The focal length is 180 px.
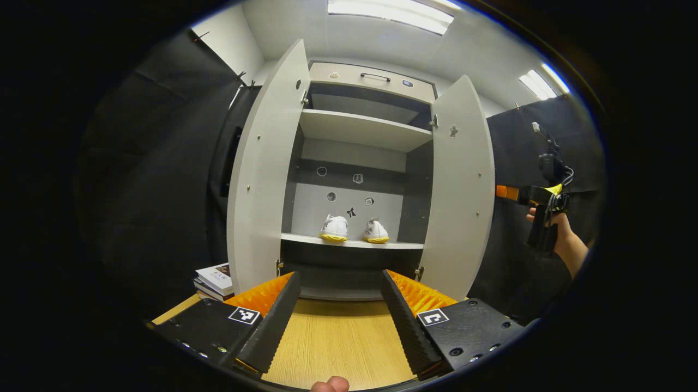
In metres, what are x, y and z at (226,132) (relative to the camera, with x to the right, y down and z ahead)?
(-0.750, -0.459, 0.816)

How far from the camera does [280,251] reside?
1.624 ft

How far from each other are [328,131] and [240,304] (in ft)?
2.15

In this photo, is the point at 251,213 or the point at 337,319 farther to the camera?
the point at 337,319

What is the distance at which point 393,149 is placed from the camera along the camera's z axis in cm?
73.3

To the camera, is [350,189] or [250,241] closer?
[250,241]

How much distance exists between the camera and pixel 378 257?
0.76 meters

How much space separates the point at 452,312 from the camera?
0.198 feet

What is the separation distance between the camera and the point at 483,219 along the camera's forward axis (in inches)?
10.81

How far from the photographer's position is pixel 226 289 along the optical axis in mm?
394

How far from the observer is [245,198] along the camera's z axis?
0.818 feet

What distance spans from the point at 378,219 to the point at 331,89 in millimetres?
651

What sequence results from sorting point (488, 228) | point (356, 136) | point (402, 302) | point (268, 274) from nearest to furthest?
1. point (402, 302)
2. point (488, 228)
3. point (268, 274)
4. point (356, 136)

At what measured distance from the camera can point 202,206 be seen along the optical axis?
0.73 meters

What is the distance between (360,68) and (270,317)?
75.6cm

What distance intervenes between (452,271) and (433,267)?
3.32 inches

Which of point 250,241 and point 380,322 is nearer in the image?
point 250,241

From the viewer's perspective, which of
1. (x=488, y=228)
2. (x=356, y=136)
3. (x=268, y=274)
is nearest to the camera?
(x=488, y=228)

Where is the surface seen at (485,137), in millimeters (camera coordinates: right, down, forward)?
(300, -149, 269)

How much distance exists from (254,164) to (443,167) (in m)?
0.48

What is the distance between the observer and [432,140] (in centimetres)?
52.4

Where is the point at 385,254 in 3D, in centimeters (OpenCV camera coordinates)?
(17.7, 30.1, 76.3)

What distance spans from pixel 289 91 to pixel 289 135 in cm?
14.6
